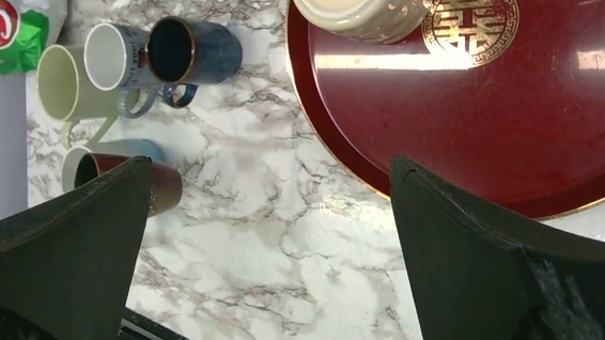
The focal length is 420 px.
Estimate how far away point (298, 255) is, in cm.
41.9
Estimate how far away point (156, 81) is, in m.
0.463
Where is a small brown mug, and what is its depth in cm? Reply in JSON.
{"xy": [166, 191], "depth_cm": 44.8}
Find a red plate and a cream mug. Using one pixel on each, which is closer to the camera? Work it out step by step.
Red plate: at (500, 95), depth ≈ 31.2 cm
Cream mug: at (53, 77), depth ≈ 50.4 cm
Compare the depths: 31.2 < 50.4
Closer to the camera: red plate
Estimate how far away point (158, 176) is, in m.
0.437
